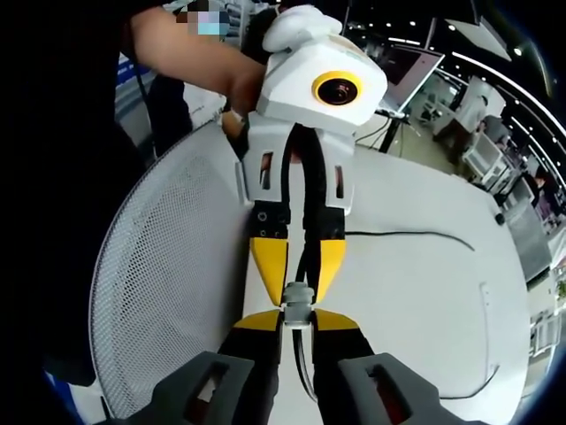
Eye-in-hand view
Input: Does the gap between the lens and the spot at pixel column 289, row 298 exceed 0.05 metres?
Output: yes
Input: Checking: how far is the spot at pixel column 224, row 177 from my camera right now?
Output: The spot at pixel column 224, row 177 sits about 0.284 metres away.
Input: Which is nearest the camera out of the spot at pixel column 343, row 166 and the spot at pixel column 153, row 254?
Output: I'd say the spot at pixel column 343, row 166.
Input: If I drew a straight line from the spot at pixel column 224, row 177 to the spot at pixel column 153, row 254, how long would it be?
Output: approx 0.166 metres
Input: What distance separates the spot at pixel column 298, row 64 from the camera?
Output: The depth is 0.069 metres.
